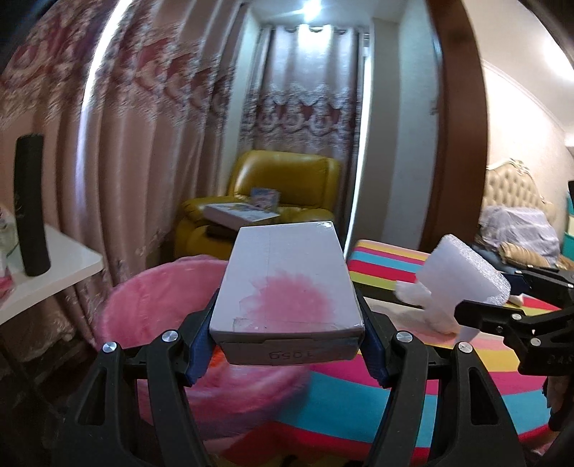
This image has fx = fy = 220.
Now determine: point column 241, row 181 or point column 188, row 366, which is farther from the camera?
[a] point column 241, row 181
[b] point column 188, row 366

[a] point column 241, row 181

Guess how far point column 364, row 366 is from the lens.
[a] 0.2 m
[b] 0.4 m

[a] 0.2 m

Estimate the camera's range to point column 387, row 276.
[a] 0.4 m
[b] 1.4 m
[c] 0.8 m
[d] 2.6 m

[a] 0.4 m

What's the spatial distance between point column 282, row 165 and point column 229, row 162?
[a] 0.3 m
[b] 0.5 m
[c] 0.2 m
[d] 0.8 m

[b] 0.5 m

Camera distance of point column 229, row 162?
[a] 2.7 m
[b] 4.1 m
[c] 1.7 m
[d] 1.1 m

[c] 1.7 m

